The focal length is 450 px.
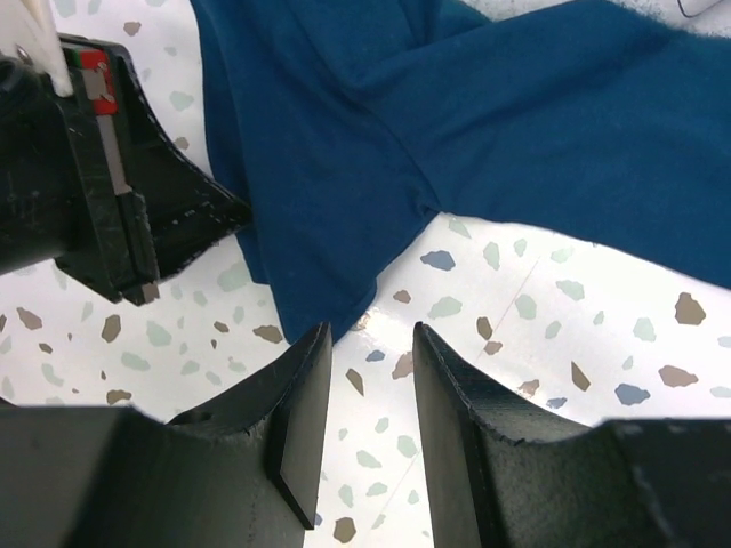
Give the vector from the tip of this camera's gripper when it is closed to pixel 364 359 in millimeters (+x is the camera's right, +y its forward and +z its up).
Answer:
(-5, 125, -30)

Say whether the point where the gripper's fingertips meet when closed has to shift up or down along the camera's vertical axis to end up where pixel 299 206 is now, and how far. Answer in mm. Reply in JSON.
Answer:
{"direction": "up", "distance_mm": 60}

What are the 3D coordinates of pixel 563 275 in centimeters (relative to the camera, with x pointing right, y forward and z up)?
(10.7, 25.3, 0.3)

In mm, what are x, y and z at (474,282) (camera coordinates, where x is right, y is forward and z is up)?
(58, 260, -1)

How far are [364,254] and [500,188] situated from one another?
0.272 feet

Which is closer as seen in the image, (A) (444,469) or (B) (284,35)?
(A) (444,469)

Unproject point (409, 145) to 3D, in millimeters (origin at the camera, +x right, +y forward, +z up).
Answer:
(19, 241, 73)

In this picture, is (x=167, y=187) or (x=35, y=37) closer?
(x=35, y=37)

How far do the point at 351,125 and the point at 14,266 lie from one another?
0.167 metres

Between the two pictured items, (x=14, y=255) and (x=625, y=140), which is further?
(x=625, y=140)

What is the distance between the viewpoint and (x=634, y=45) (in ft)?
0.731

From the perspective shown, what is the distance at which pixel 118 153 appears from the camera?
6.34 inches

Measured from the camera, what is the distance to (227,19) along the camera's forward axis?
0.806 feet

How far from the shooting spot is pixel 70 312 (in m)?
0.298

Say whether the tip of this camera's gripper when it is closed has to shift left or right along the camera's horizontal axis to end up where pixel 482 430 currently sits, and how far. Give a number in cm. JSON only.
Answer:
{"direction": "right", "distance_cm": 1.7}

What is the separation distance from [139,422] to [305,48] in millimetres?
253

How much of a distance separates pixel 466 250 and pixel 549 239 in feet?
0.153

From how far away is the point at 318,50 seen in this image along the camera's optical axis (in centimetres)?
24.1

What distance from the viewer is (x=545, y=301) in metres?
0.256

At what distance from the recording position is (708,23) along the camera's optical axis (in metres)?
0.227

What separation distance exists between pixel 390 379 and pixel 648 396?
5.86 inches

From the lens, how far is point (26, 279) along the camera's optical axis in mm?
299

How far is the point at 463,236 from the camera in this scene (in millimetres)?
257

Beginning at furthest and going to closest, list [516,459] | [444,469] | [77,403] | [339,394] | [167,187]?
[77,403]
[339,394]
[167,187]
[444,469]
[516,459]

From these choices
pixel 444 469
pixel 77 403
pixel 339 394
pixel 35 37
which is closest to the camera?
pixel 444 469

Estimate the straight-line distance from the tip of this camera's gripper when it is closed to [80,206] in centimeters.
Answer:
11.3

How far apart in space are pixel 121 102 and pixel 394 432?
223mm
